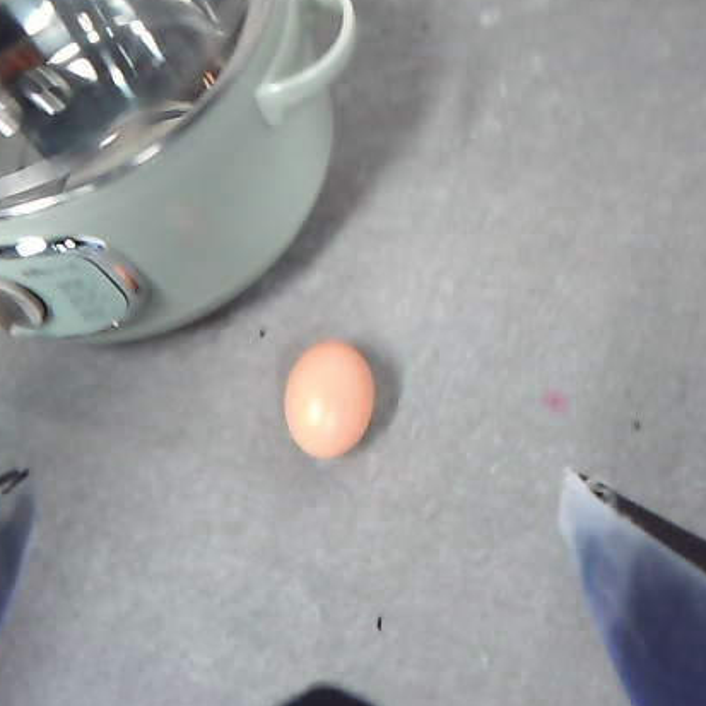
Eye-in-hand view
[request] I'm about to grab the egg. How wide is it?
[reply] 44 mm.
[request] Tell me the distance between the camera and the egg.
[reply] 360 mm.
